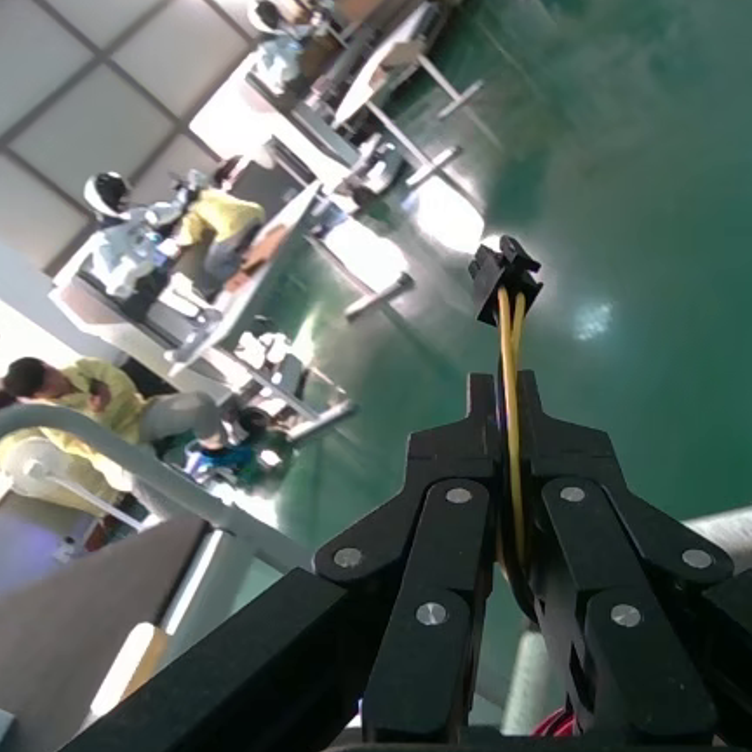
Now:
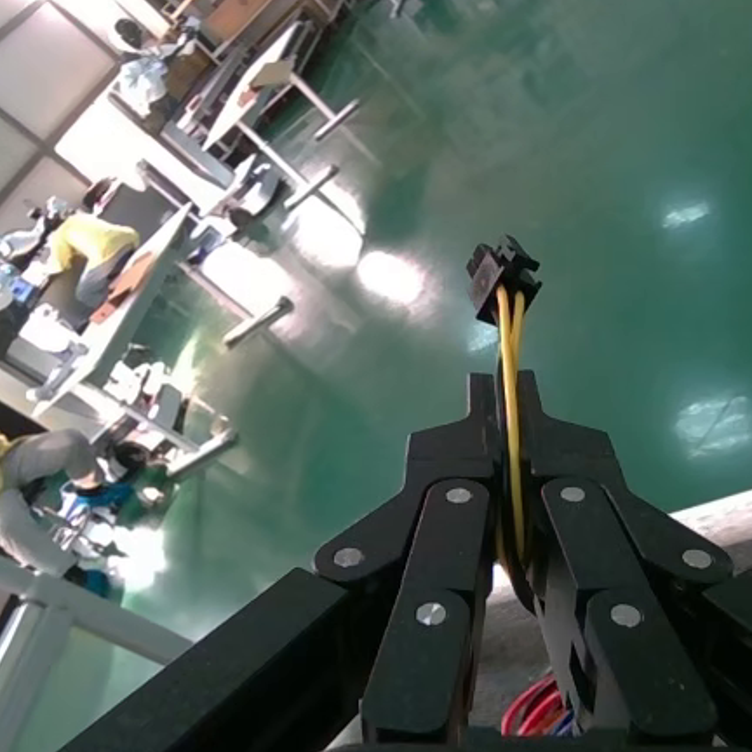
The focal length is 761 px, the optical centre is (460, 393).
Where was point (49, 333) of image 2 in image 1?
[183, 300]
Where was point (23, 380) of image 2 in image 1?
[160, 342]
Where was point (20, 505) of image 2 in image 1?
[152, 460]
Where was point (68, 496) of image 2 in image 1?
[193, 455]
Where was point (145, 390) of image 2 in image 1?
[269, 358]
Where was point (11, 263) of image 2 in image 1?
[157, 231]
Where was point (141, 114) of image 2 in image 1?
[276, 92]
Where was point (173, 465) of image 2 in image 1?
[292, 432]
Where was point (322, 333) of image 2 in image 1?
[442, 311]
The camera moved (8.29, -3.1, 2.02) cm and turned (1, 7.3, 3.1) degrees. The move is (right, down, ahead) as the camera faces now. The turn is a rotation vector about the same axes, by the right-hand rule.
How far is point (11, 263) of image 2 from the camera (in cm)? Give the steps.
Match in image 1: (157, 231)
Lens distortion: small
With the camera's turn undone = (157, 231) rotated by (-1, -7.3, -3.1) degrees = (31, 255)
Disparity in x = 31 - 11 = 20 px
Pixels from centre = 31 - 460 = -429 px
Depth = (focal length · move right - pixels from centre · move ahead) / disparity = (761 · 8.29 - (-429) · 2.02) / 20 = (6308.69 - (-866.58)) / 20 = 7175.27 / 20 = 358.8 cm
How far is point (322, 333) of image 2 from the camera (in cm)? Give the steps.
Match in image 1: (442, 311)
Lens distortion: small
With the camera's turn undone = (442, 311) rotated by (-1, -7.3, -3.1) degrees = (340, 327)
Disparity in x = 340 - 322 = 18 px
Pixels from centre = 340 - 460 = -120 px
Depth = (focal length · move right - pixels from centre · move ahead) / disparity = (761 · 8.29 - (-120) · 2.02) / 18 = (6308.69 - (-242.4)) / 18 = 6551.09 / 18 = 363.9 cm
